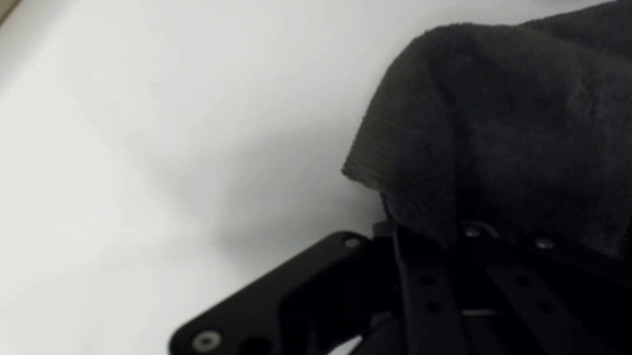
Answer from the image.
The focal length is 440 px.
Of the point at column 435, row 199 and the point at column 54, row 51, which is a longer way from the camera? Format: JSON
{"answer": "point at column 54, row 51"}
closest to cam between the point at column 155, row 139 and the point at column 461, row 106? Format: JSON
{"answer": "point at column 461, row 106"}
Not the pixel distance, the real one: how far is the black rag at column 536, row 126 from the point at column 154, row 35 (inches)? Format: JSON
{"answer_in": 5.7}
